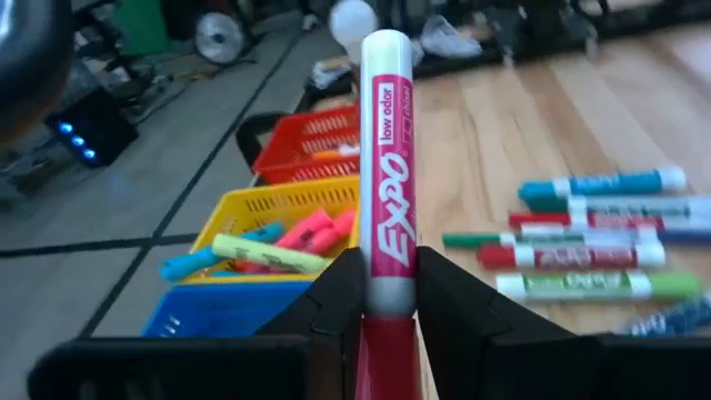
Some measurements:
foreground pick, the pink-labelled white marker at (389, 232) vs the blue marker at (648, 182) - The pink-labelled white marker.
